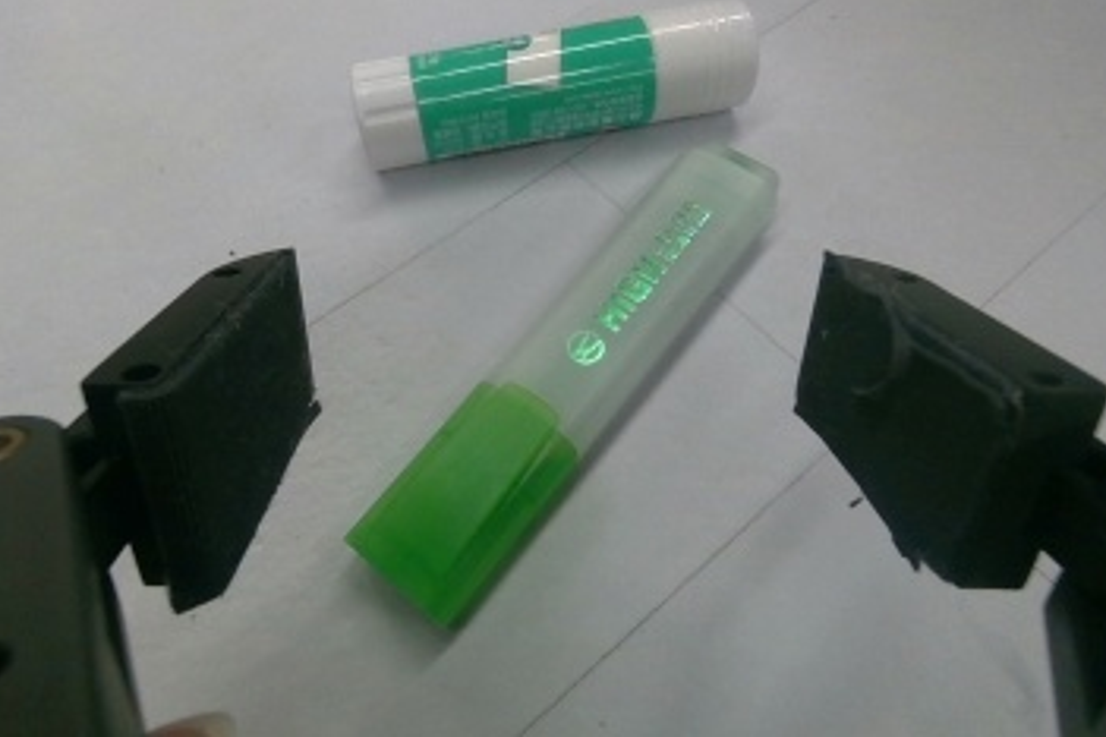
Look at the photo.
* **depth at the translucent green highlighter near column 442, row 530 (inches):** 4.6
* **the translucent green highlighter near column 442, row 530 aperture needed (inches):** 0.9
